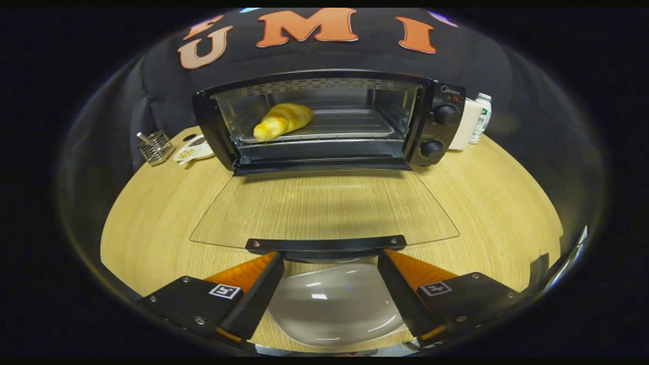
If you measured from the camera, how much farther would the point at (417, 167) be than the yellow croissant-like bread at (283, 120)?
about 4.7 cm
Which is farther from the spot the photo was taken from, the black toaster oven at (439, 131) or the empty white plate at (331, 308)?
the black toaster oven
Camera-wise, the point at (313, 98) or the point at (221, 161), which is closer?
the point at (221, 161)
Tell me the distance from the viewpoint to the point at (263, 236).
about 20.9 cm
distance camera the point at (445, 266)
about 16.4 cm
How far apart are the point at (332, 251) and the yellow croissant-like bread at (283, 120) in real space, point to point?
about 20.7 cm
